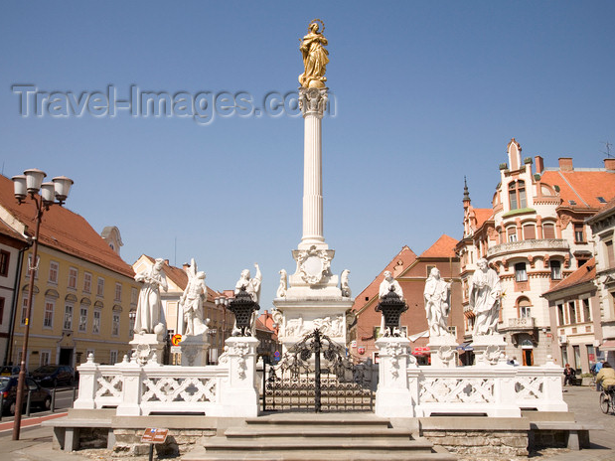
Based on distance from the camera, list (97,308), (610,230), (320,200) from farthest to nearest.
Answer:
(97,308)
(610,230)
(320,200)

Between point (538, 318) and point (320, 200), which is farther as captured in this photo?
point (538, 318)

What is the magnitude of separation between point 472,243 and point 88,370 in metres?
47.8

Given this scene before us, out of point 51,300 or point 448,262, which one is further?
point 448,262

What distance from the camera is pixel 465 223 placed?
58.1 meters

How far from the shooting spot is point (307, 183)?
74.8 ft

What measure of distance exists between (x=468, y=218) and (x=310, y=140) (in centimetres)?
3879

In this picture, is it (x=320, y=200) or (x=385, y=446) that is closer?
(x=385, y=446)

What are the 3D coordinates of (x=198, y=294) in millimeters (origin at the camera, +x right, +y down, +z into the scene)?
(-3327, 1951, 16279)

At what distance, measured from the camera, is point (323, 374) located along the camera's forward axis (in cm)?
1818

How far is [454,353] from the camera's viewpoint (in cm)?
1602

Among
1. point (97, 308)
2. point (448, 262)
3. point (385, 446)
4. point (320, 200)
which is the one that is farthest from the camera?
point (448, 262)

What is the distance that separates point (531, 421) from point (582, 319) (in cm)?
3028

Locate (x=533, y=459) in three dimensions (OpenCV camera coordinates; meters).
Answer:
(4.52, 4.59, 10.79)

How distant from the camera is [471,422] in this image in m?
11.0

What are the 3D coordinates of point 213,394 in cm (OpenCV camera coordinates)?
(-203, 353, 1148)

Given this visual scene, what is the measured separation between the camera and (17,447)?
11740mm

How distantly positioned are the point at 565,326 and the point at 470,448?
33.5m

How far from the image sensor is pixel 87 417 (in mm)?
11414

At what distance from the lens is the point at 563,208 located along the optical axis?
4500 cm

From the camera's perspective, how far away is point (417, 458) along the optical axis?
9.43m

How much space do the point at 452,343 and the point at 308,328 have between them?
5.83 meters

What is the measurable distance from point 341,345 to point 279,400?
5.47 meters
